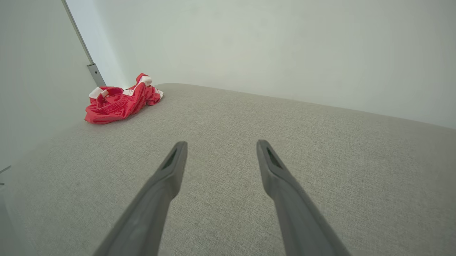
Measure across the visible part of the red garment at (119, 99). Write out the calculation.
Physical span: about 16.6 cm
Edges: (86, 110), (155, 89)
Apparent span = sqrt((155 - 86)^2 + (110 - 89)^2) = 72 px
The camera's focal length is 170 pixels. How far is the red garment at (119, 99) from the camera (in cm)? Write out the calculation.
Distance from the camera = focal length * physical span / apparent span = 170 * 16.6 / 72 = 39.2 cm
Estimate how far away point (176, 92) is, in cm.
50.6
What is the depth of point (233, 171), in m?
0.23
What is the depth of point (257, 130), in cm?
29.3
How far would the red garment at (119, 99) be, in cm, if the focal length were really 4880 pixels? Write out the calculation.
Distance from the camera = focal length * physical span / apparent span = 4880 * 16.6 / 72 = 1125.1 cm
